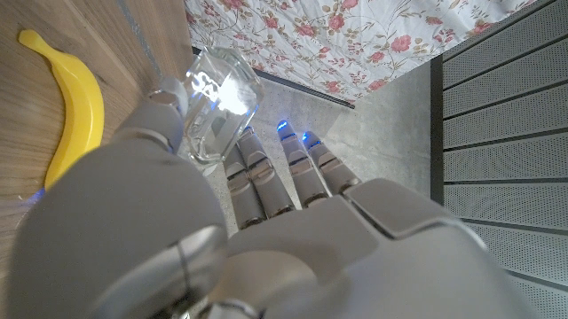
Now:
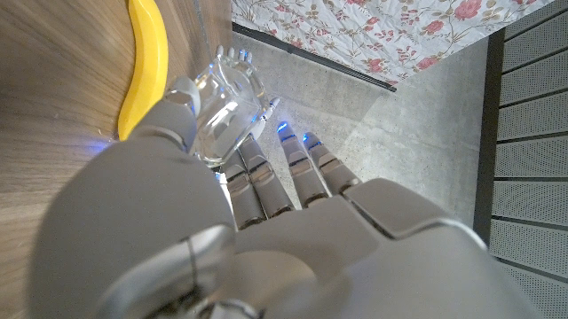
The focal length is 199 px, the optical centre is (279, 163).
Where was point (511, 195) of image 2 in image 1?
[458, 197]
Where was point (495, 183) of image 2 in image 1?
[445, 187]
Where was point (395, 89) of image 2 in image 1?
[354, 107]
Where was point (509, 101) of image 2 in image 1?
[450, 114]
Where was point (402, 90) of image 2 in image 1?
[360, 107]
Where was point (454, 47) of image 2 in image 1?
[397, 73]
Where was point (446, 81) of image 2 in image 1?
[398, 97]
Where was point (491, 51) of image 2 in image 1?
[433, 71]
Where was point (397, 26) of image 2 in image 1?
[346, 55]
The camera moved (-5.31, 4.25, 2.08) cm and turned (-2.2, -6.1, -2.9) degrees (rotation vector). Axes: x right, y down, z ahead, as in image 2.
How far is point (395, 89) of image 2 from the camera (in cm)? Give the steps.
Same point in image 1: (354, 107)
Lens distortion: small, but non-square pixels can throw off triangulation
Depth ≈ 103.9 cm
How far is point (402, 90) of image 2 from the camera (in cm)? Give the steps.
Same point in image 1: (360, 107)
Lens distortion: small
With the camera's turn undone = (360, 107) rotated by (2.2, 6.1, 2.9) degrees = (390, 100)
Disparity in x = 390 - 402 = -12 px
Pixels from centre = 390 - 279 = 111 px
Depth = (focal length × move right - pixels from centre × move ahead) / disparity = (199 × (-5.31) - 111 × 2.08) / (-12) = (-1056.69 - 230.88) / (-12) = -1287.57 / (-12) = 107.3 cm
